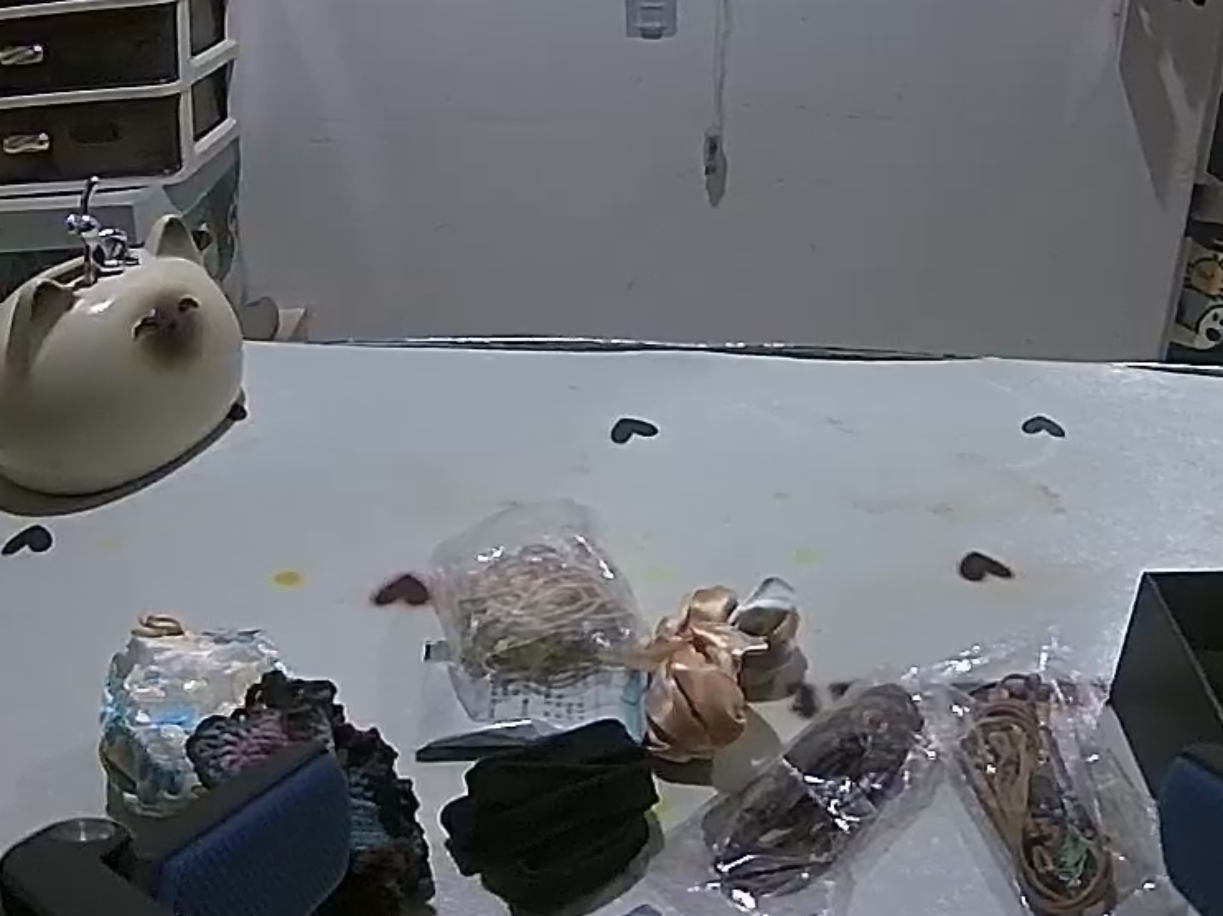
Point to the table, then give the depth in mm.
843,455, 734 millimeters

